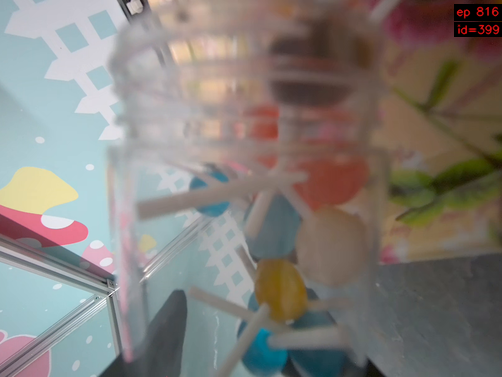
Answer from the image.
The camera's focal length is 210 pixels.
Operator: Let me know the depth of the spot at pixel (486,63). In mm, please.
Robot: About 45 mm
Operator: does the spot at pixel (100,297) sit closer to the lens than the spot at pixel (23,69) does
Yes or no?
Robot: No
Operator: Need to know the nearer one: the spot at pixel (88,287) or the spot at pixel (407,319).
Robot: The spot at pixel (407,319)
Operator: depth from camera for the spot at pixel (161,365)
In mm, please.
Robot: About 69 mm
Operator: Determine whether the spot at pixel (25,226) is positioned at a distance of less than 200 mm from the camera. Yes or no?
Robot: No
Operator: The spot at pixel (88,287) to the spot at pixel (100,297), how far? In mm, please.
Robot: About 77 mm
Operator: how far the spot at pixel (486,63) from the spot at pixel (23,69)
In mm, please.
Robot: About 492 mm
